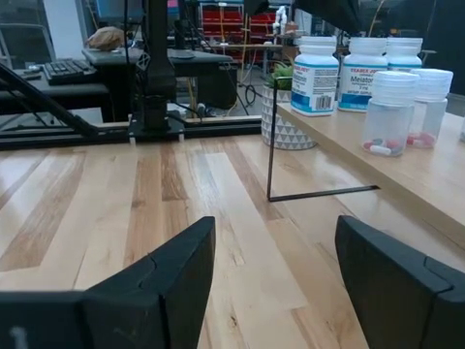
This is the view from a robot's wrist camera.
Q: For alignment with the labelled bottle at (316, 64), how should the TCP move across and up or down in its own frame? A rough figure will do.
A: right by 6 cm / up by 5 cm
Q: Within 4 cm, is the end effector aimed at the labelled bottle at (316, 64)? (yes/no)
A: no
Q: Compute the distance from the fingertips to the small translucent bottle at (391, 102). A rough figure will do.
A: 18 cm
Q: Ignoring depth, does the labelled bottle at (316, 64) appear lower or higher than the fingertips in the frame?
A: higher
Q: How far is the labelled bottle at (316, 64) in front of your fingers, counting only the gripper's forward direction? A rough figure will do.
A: 26 cm
